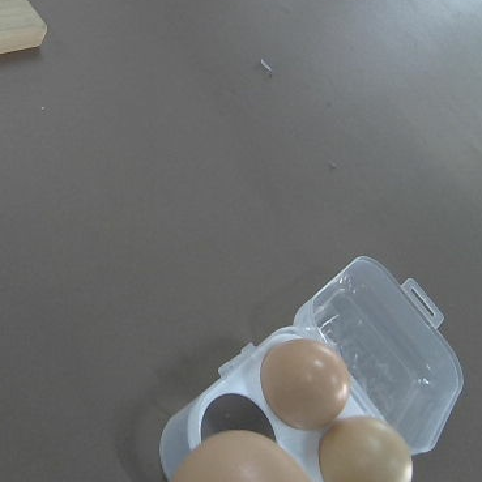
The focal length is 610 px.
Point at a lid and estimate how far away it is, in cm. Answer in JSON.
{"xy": [379, 321], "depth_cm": 40.4}
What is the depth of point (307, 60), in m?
0.557
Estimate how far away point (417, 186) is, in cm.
53.5
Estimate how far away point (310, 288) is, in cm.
39.7
